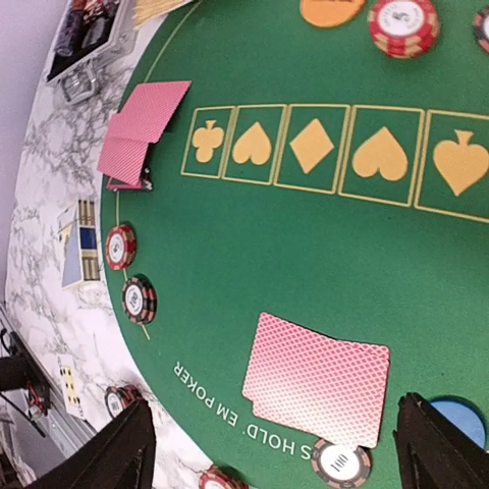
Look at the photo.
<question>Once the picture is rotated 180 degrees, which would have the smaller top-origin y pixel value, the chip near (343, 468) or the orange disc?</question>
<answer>the chip</answer>
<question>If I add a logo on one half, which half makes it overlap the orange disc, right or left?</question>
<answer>right</answer>
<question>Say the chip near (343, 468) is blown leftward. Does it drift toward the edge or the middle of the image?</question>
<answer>the middle</answer>
